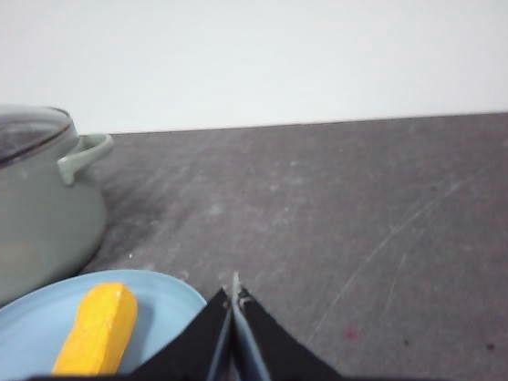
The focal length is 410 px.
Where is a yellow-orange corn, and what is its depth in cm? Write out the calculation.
Location: (99, 331)
Edges: (74, 323), (127, 345)
Size in the image = sqrt((127 - 74)**2 + (345 - 323)**2) = 57 px
Physical size ~ 4.0 cm
Depth = focal length * physical size / size in the image = 410 * 4.0 / 57 = 28.8 cm
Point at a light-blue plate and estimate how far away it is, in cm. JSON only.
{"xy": [17, 333], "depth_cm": 32.7}
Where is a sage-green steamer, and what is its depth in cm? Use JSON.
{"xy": [8, 210], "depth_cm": 32.0}
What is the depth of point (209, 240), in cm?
43.7
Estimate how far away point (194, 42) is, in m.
0.730
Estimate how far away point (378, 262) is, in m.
0.364
